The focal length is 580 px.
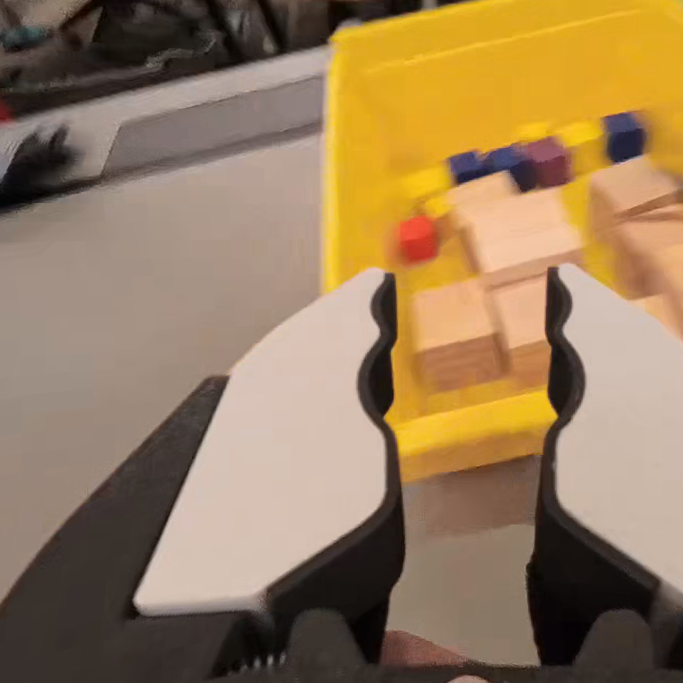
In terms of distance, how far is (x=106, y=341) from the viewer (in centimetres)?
41.5

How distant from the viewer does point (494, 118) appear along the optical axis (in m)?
0.407

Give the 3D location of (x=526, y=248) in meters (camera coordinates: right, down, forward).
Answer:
(0.094, -0.047, 0.272)

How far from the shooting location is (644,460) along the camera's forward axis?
71 mm

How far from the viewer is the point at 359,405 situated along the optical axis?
0.294 ft

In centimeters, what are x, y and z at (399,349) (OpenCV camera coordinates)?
(3.3, 0.3, 29.2)

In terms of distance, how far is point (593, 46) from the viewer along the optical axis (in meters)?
0.365

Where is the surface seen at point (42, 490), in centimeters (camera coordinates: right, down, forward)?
(-14.6, 7.5, 35.0)

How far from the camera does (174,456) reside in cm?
8.7

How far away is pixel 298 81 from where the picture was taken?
592 mm

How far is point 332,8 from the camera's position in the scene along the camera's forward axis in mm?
2134

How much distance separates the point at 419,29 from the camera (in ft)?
1.226
